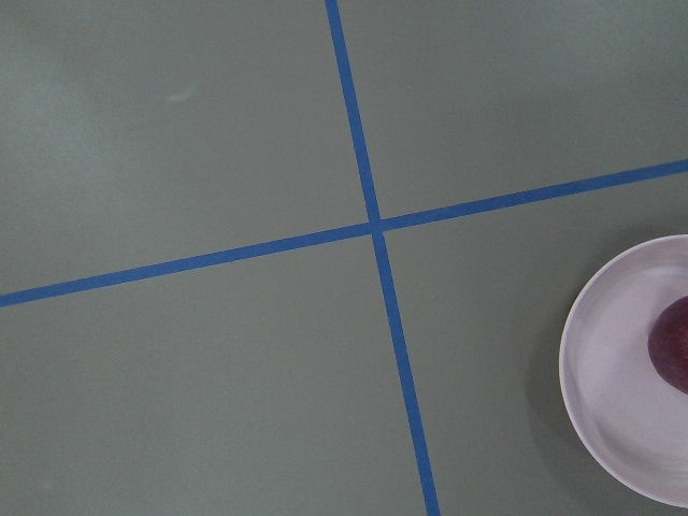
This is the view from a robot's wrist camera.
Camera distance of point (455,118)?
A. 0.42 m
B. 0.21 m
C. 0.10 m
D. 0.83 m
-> A.
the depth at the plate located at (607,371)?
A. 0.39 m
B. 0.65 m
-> A.
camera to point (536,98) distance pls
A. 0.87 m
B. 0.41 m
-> B.
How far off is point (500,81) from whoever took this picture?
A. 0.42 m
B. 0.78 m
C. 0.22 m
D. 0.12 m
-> A.
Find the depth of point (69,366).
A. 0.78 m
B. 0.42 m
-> B.
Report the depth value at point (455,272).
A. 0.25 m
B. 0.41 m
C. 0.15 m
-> B.
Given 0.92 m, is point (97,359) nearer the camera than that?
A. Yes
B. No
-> A.
